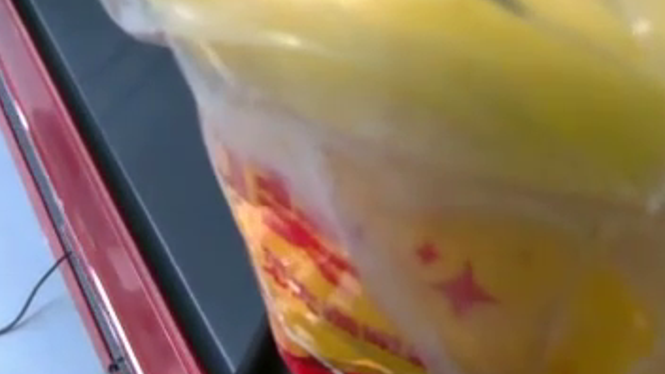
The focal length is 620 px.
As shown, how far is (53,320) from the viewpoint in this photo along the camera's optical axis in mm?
1160

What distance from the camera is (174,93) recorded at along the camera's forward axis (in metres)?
0.339

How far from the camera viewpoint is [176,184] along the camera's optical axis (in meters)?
0.294

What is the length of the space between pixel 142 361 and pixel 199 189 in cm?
8.3

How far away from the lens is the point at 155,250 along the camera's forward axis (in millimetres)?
267

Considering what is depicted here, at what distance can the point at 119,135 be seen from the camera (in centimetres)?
31.1

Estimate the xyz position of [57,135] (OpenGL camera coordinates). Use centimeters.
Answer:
(-13.2, 2.4, -31.2)

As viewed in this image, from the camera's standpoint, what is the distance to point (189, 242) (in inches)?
10.69

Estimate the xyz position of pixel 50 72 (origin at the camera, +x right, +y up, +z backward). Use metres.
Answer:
(-0.145, 0.058, -0.337)

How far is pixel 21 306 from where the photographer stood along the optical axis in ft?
3.833

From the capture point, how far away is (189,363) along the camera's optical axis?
234 mm

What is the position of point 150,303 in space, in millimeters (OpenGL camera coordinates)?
(-73, -47, -252)

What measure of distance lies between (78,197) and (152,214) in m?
0.038

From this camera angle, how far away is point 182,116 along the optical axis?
328mm
